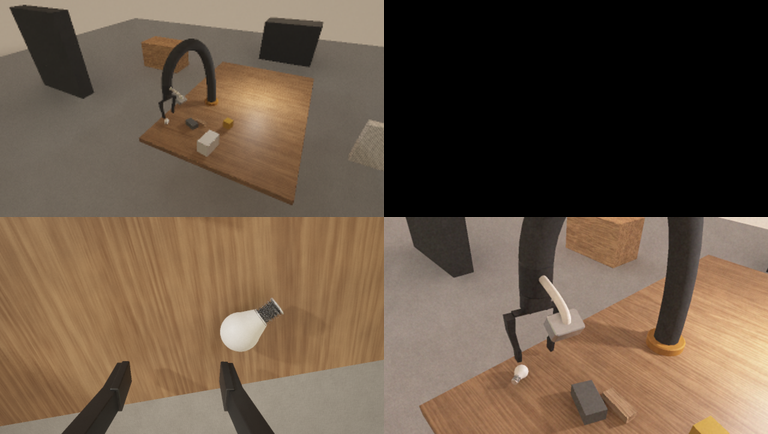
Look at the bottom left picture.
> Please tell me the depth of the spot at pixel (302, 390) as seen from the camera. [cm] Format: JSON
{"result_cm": 103.7}
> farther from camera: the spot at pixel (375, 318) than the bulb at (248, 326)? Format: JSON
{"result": true}
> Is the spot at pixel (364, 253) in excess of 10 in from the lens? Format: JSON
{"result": false}
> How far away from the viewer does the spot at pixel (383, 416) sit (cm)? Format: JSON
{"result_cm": 113.3}
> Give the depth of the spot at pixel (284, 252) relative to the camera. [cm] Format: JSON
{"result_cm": 15.6}
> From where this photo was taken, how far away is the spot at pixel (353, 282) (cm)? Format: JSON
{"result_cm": 16.8}
